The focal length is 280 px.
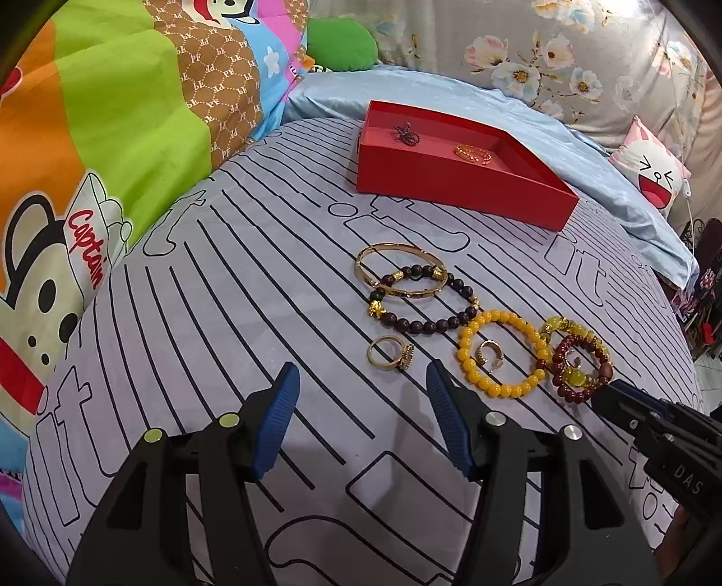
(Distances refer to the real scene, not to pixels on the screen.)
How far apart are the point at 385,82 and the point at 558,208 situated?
2.104 feet

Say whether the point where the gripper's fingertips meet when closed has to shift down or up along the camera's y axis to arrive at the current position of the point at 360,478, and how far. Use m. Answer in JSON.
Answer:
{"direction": "down", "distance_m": 0.048}

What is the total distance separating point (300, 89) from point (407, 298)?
0.51 meters

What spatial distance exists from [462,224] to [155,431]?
25.5 centimetres

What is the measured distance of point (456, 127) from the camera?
381mm

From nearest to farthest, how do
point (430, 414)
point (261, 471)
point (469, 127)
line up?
point (261, 471), point (430, 414), point (469, 127)

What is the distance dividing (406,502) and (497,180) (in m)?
0.26

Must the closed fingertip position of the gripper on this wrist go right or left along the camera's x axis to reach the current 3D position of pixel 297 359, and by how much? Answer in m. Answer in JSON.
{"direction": "left", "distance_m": 0.033}

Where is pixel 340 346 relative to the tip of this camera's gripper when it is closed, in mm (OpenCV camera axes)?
(-11, -6, 17)

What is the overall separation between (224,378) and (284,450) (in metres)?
0.05

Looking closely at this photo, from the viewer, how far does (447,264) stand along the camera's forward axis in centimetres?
19.8

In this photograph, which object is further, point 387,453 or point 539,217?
point 539,217

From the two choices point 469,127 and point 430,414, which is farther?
point 469,127

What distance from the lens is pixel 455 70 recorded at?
845mm

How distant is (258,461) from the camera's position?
63 millimetres

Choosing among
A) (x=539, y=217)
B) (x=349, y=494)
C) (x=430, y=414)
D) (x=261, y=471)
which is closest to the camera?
(x=261, y=471)

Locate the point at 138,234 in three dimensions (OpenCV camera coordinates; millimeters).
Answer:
(-206, -55, 192)

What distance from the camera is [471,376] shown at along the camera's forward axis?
0.455 ft

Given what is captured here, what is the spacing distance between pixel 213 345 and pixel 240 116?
0.32m

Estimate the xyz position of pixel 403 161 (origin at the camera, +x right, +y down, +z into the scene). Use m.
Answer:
(0.037, -0.114, 0.220)

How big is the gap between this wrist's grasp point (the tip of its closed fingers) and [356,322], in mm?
34

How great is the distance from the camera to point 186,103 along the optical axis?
21.9cm

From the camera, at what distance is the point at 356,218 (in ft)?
0.72

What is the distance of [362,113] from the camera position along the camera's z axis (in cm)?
41.5

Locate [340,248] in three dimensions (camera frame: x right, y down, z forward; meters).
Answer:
(-0.014, -0.032, 0.197)

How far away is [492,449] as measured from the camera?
64 millimetres

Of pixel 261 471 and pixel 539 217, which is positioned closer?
pixel 261 471
